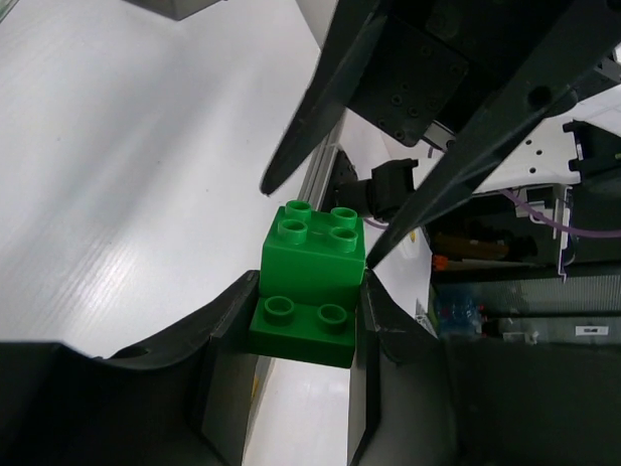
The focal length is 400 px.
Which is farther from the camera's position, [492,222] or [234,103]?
[492,222]

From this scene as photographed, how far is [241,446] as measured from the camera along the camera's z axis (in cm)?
12.0

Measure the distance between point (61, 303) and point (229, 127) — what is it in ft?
0.86

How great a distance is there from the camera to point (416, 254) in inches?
41.38

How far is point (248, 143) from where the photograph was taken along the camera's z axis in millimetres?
480

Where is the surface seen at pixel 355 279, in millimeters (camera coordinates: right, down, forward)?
(14, 14, 123)

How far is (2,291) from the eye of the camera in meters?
0.24

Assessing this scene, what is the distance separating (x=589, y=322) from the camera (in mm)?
4167

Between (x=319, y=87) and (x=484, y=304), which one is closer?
(x=319, y=87)

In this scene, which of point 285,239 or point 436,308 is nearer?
point 285,239

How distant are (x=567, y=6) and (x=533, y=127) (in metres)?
0.04

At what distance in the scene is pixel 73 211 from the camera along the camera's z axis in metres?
0.29

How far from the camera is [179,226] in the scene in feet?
1.22

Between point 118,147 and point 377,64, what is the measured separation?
0.784ft

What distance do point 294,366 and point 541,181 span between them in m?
0.38

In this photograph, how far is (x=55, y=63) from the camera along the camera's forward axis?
0.29m

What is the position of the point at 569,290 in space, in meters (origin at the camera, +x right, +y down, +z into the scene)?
(2.702, 0.599, 4.078)
